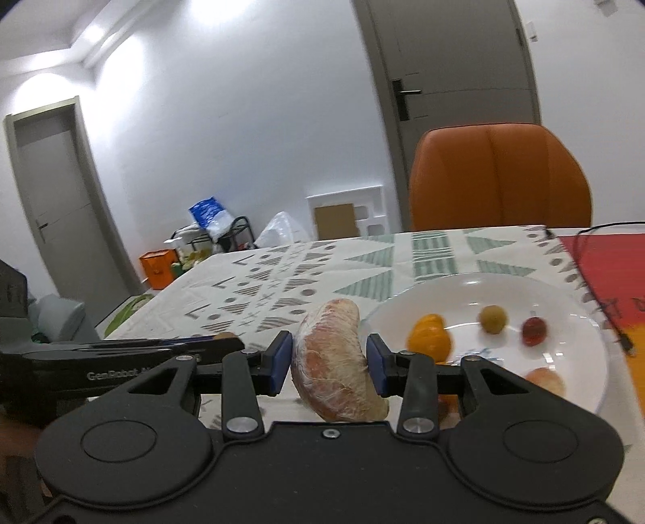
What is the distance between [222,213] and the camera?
1940 mm

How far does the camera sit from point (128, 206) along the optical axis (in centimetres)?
222.7

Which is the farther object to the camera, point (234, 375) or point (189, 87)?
point (189, 87)

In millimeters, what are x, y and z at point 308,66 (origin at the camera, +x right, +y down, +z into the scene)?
(-127, -1117, 1410)

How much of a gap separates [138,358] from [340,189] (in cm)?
168.8

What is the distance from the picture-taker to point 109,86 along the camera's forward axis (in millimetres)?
1705

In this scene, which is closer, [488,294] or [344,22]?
[488,294]

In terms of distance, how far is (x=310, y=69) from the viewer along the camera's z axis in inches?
55.77

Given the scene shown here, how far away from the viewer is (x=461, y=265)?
1.182 ft

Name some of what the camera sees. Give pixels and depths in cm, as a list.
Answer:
- small green fruit (492,318): 23.5 cm
- plastic-wrapped pomelo segment (336,362): 11.4 cm
- red fruit (534,331): 20.6 cm

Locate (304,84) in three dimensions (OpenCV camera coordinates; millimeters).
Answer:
(-148, -1021, 1470)

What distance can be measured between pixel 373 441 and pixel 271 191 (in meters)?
1.90

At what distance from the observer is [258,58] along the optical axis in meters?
1.44

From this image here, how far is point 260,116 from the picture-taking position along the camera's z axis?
1.62m

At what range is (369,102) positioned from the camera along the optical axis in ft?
4.72

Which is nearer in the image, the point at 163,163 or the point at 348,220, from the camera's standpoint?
the point at 348,220

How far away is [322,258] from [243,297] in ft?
0.46

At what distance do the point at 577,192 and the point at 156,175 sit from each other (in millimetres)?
2505
